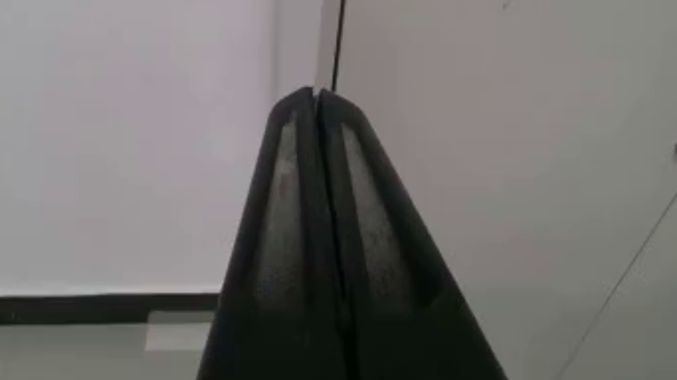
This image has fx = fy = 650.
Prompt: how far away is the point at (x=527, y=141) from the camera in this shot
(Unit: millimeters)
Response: 435 mm.

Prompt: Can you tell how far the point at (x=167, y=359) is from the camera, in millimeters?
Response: Its depth is about 978 mm.

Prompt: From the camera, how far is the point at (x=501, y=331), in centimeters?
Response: I'd say 61.8 cm.

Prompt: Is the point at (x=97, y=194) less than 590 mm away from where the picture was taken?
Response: Nope.

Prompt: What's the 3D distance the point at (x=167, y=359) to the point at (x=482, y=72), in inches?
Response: Roughly 30.0 in in a straight line.

